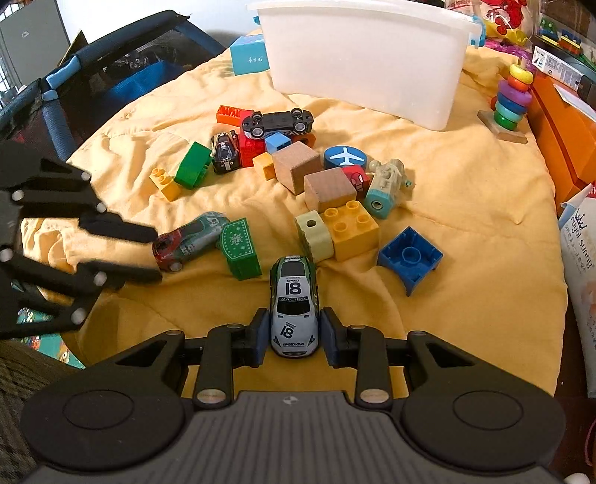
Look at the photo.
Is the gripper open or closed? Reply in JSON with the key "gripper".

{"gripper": "closed"}

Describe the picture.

A black gripper holds a toy car above a yellow cloth scattered with colourful blocks and other toys, with a white plastic bin behind them.

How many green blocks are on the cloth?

There are two green blocks.

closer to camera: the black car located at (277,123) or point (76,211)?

Closer: point (76,211)

